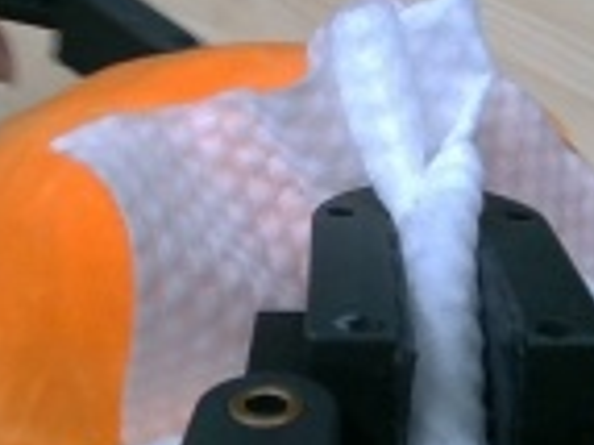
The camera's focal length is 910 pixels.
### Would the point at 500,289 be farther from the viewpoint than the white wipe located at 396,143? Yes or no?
No.

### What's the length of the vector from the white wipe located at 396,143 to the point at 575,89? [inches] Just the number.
8.0

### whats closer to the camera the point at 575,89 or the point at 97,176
point at 97,176

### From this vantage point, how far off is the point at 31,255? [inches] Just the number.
4.3

